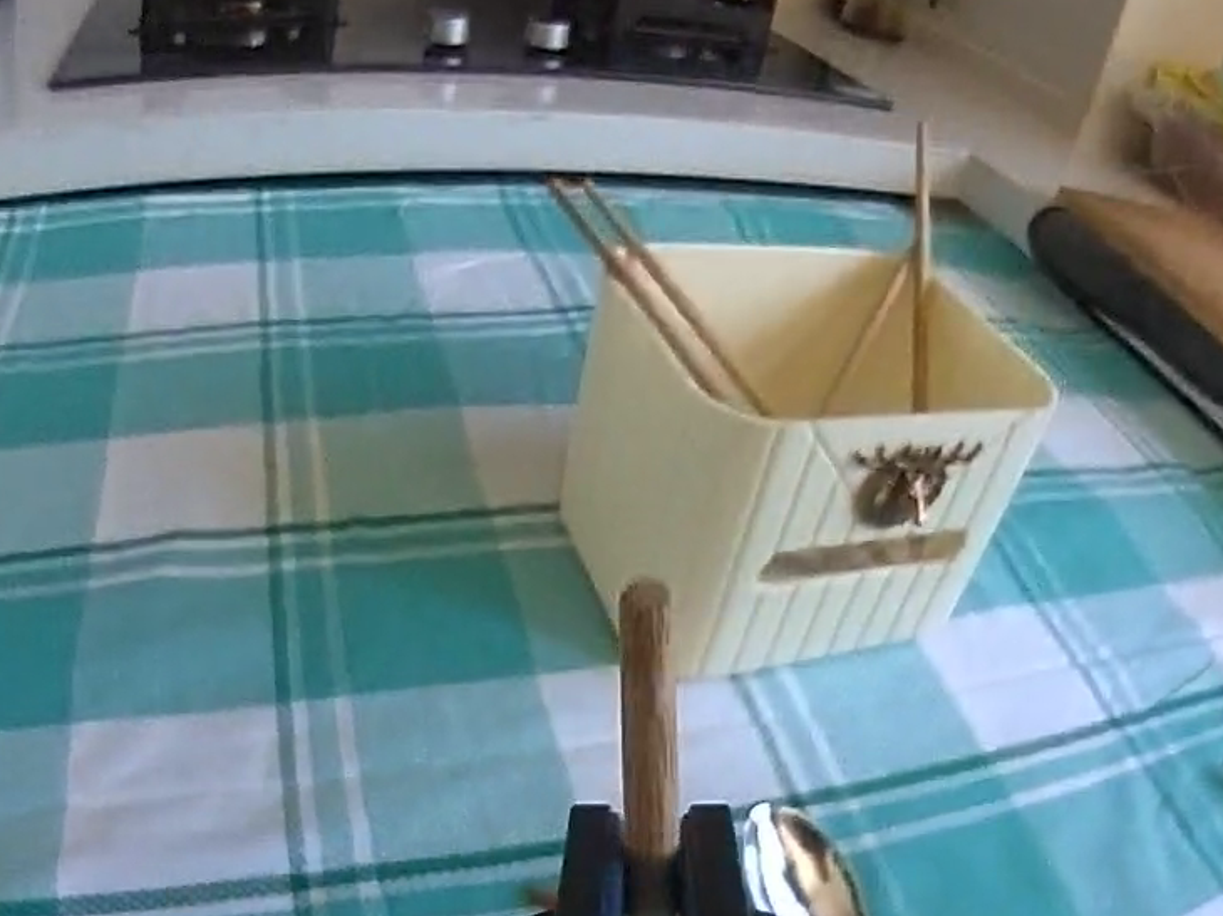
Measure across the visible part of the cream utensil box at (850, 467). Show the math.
Real size: about 18.2 cm
Opposite edges: (570, 454), (1020, 475)
Apparent size = sqrt((1020 - 570)^2 + (475 - 454)^2) = 450 px
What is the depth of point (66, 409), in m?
0.458
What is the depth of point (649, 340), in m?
0.354
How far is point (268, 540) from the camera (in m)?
0.420
